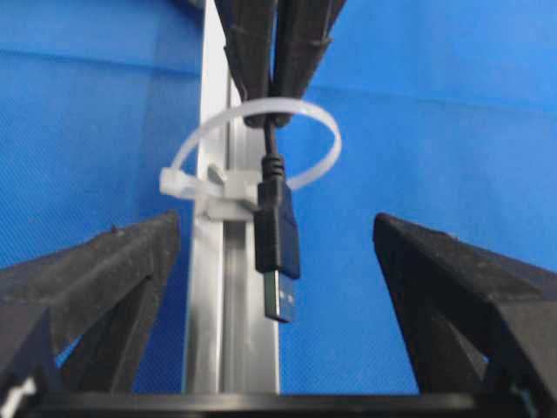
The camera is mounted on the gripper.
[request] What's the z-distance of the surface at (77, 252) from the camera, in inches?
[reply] Approximately 4.1 inches
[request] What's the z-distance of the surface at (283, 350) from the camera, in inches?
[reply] Approximately 7.9 inches
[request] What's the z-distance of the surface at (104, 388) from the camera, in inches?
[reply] Approximately 4.4 inches
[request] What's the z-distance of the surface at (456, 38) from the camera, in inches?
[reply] Approximately 12.4 inches
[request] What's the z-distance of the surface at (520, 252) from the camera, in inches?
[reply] Approximately 9.4 inches
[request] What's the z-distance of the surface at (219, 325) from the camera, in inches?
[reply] Approximately 6.7 inches
